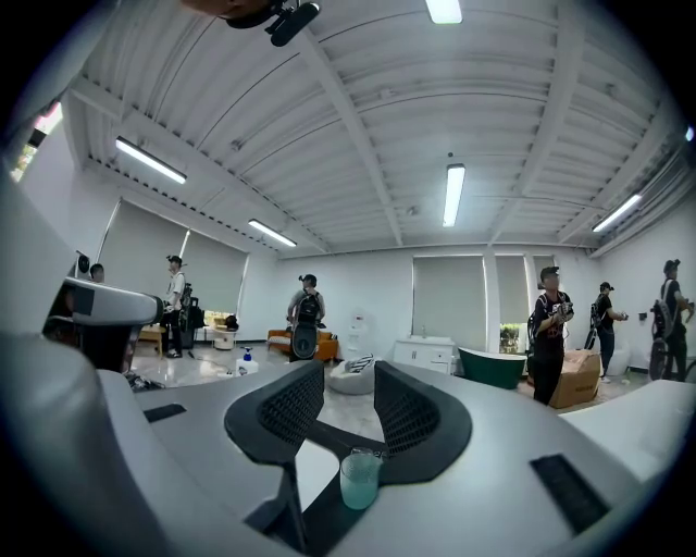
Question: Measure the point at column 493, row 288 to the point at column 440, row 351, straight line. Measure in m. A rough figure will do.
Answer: Roughly 1.76 m

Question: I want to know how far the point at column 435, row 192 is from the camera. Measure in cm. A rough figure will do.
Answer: Roughly 201 cm

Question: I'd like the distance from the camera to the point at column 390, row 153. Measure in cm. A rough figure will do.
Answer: Roughly 156 cm

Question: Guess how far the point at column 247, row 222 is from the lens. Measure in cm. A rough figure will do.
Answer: Roughly 323 cm

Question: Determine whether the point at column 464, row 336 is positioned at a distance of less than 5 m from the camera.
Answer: Yes

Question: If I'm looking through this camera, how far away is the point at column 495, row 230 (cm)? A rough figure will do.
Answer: Roughly 239 cm

